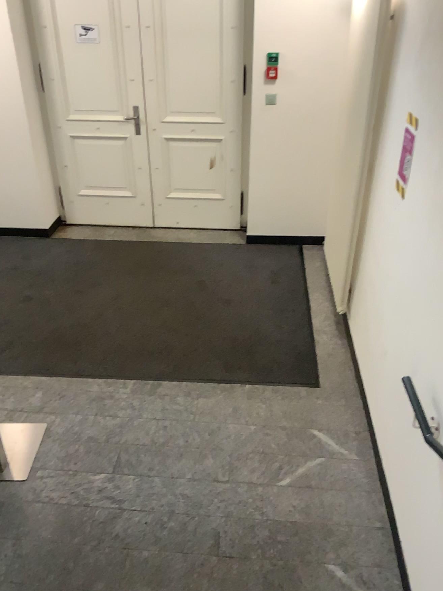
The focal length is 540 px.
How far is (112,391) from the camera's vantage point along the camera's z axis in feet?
10.7

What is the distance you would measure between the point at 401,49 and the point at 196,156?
251cm

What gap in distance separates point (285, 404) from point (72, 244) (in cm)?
269

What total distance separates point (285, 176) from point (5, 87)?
2.49 m

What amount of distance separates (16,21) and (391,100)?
3.28 meters

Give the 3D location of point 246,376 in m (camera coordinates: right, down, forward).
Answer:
(0.16, 0.51, 3.40)

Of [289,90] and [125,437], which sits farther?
[289,90]

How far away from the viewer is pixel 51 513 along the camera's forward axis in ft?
8.36

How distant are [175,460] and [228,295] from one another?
1.65 meters

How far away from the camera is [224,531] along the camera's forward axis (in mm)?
2481

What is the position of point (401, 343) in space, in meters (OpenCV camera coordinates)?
(0.83, 0.22, 2.47)

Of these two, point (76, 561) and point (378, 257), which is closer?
point (76, 561)

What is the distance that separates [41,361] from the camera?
352 cm

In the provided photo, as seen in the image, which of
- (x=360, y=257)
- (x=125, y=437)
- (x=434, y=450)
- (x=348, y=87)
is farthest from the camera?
(x=348, y=87)

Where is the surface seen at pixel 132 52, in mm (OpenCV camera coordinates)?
(-749, -2053, 4544)

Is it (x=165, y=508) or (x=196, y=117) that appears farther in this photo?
(x=196, y=117)

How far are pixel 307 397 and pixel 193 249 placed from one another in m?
2.09

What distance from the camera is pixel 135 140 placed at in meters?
4.89

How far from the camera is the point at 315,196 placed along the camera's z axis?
15.8 ft

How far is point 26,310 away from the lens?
4044 millimetres

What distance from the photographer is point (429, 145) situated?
2.16m

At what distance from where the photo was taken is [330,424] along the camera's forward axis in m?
3.06

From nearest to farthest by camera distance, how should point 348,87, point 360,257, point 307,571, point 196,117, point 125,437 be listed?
point 307,571, point 125,437, point 360,257, point 348,87, point 196,117
